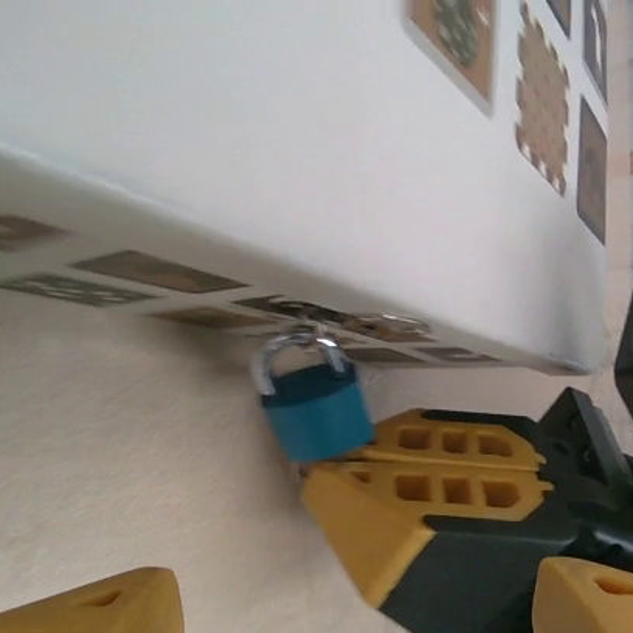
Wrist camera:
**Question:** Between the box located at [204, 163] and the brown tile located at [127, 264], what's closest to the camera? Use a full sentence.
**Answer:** The box located at [204, 163] and the brown tile located at [127, 264] differ in depth, and the closer of them is the box.

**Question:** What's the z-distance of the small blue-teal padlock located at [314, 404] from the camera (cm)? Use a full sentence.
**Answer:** The small blue-teal padlock located at [314, 404] is at a depth of 14.7 cm.

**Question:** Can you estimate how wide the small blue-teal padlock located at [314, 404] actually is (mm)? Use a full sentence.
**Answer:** Edge to edge, the small blue-teal padlock located at [314, 404] spans 24 mm.

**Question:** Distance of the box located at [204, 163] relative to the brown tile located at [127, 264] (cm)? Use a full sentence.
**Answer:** Measured point to point, the brown tile located at [127, 264] and the box located at [204, 163] are 2.9 cm apart.

